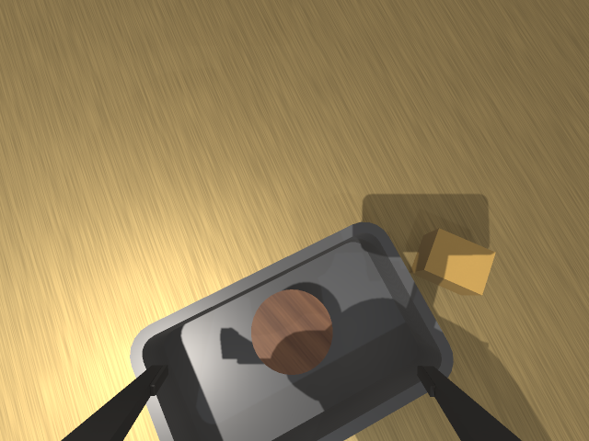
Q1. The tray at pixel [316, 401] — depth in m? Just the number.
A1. 0.205

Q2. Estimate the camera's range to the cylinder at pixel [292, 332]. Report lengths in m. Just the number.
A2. 0.188

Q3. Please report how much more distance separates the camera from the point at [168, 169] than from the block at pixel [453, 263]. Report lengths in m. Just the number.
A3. 0.033

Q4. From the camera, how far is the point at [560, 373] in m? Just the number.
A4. 0.215

